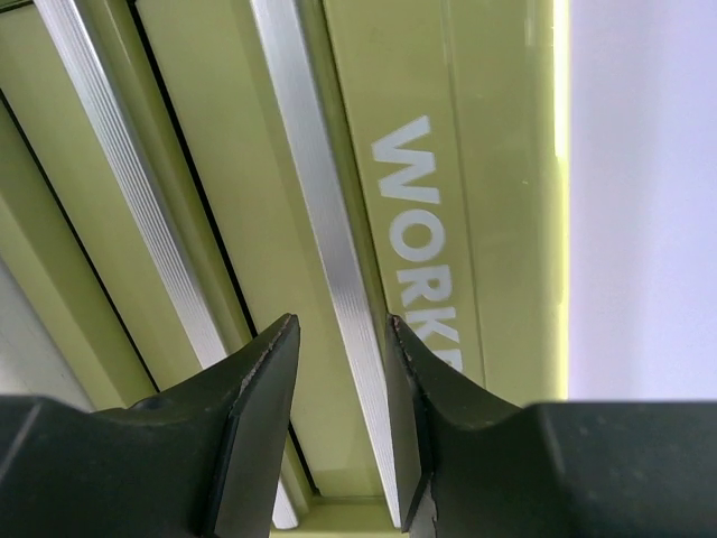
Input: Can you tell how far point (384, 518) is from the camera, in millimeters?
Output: 218 mm
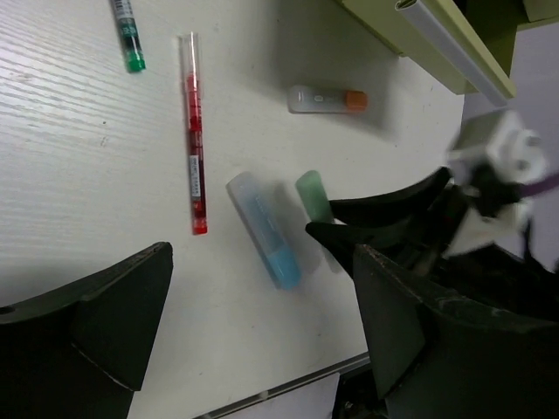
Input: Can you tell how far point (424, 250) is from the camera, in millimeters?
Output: 214 mm
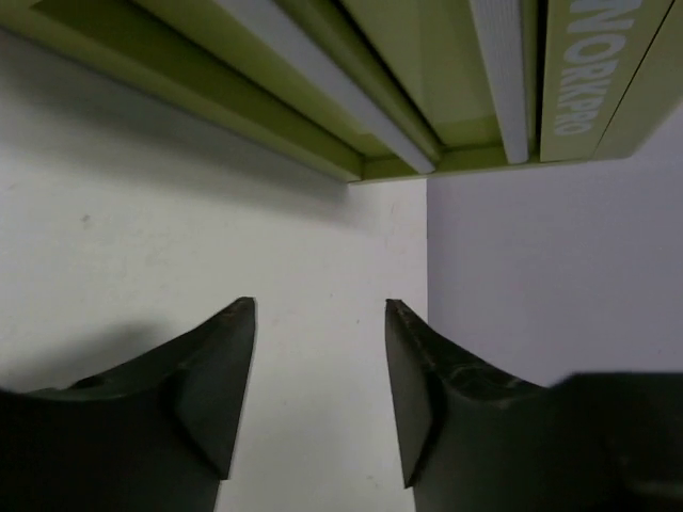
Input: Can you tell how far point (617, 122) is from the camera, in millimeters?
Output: 201 mm
